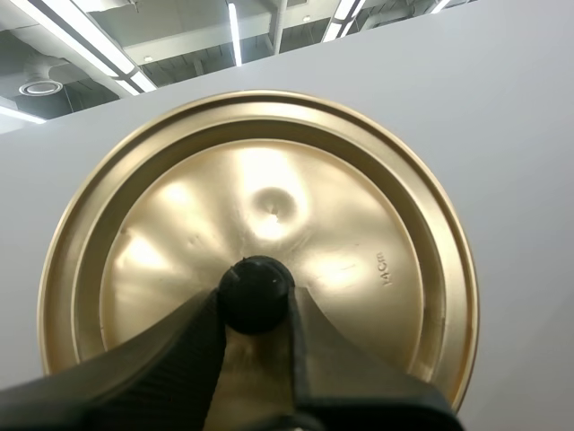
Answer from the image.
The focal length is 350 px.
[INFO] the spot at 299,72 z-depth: 423 millimeters
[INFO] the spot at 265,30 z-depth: 3151 millimeters
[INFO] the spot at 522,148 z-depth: 422 millimeters
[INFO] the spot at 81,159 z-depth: 404 millimeters
